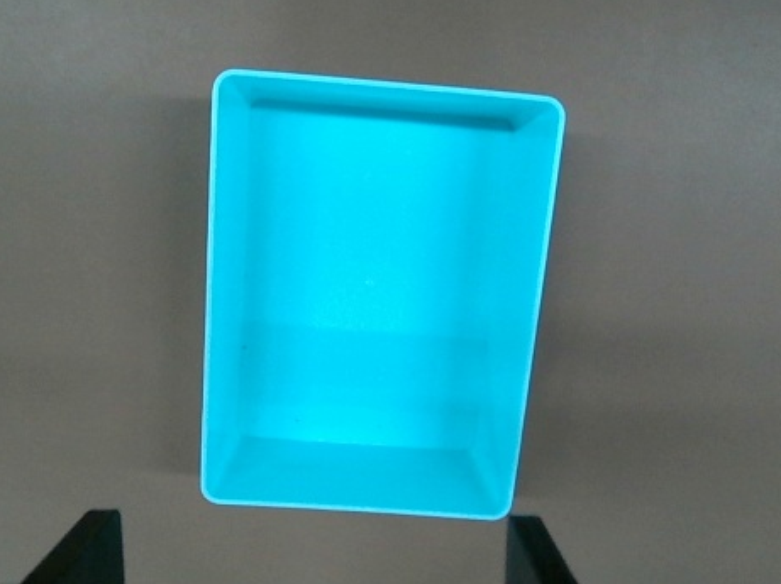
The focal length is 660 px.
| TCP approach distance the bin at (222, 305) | 343mm |
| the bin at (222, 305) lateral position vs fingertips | left: 94mm |
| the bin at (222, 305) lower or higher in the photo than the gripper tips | higher |
